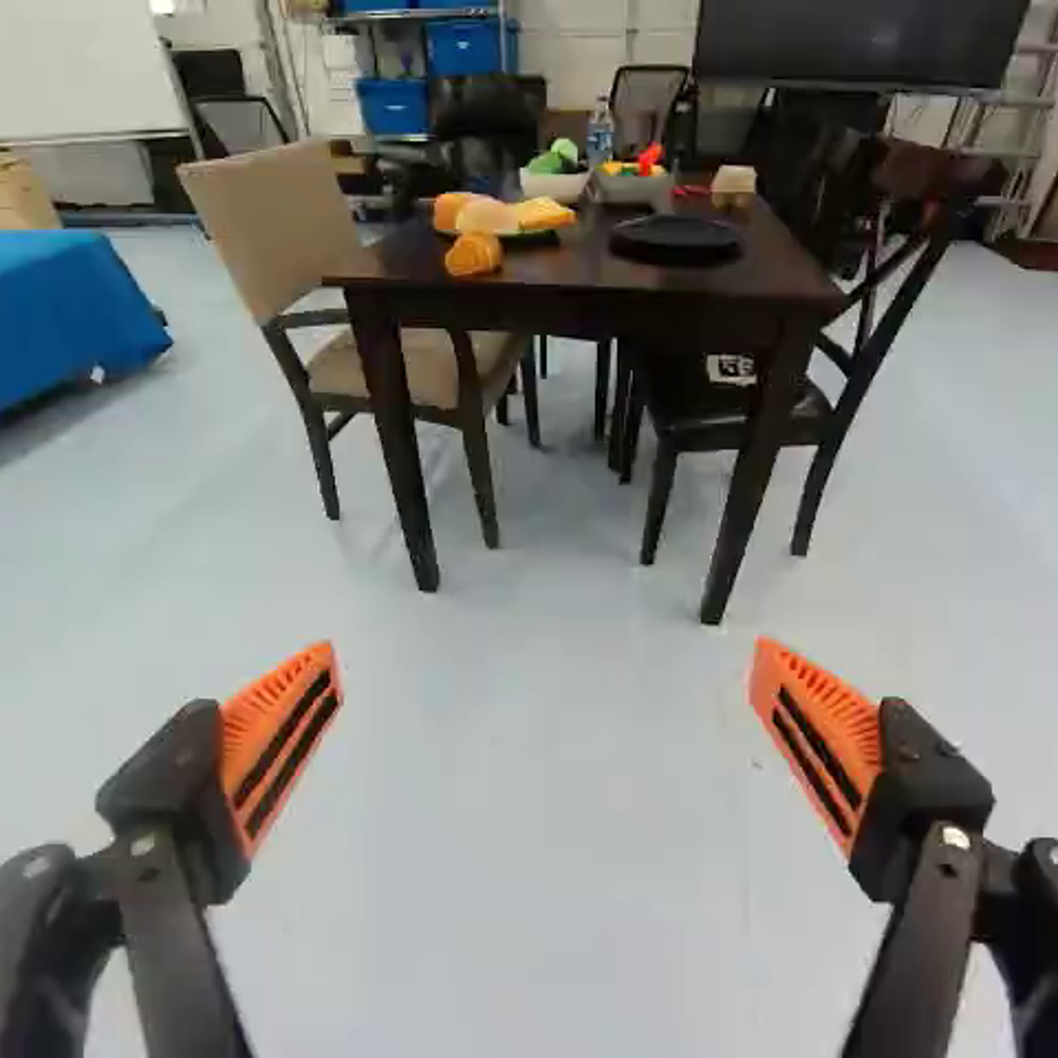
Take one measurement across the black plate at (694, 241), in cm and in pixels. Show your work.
Physical size: about 23.5 cm
Edges: (609, 241), (741, 241)
Size in the image = 741 - 609 = 132 px
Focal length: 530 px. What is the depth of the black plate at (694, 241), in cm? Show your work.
Distance from the camera = focal length * physical size / size in the image = 530 * 23.5 / 132 = 94.4 cm
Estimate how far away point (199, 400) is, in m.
2.07
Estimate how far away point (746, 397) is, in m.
1.08
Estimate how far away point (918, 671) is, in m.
1.14
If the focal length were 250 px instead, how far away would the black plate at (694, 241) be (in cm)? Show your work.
Distance from the camera = focal length * physical size / size in the image = 250 * 23.5 / 132 = 44.5 cm
